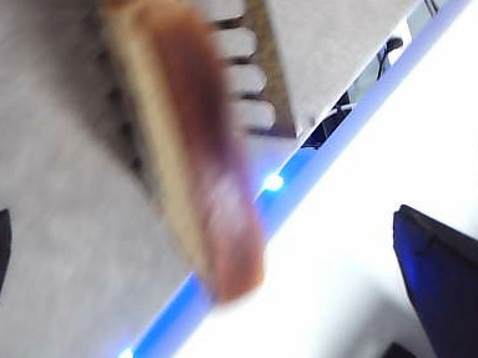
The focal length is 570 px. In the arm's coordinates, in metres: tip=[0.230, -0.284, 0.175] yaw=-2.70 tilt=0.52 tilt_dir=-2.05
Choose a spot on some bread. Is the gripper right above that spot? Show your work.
Bread: at (182, 149)
Spot straight below the gripper: (63, 157)
Gap right in the picture: about 0.018 m
Gap up in the picture: about 0.015 m
Picture right, in the arm's axes = (cos(yaw), sin(yaw)) = (cos(-2.70), sin(-2.70)) = (-0.904, -0.427)
Picture up, in the arm's axes = (-sin(yaw), cos(yaw)) = (0.427, -0.904)
Move = gap right * picture right + gap up * picture up = 0.018 * (-0.904, -0.427) + 0.015 * (0.427, -0.904) = (-0.010, -0.021) m
Target = tip + move = (0.230, -0.284) + (-0.010, -0.021) = (0.220, -0.305) m
Distance to move = sqrt((-0.010)^2 + (-0.021)^2) = 0.023 m
Lined up (within 0.02 m)? 0.023 >= 0.02, so no
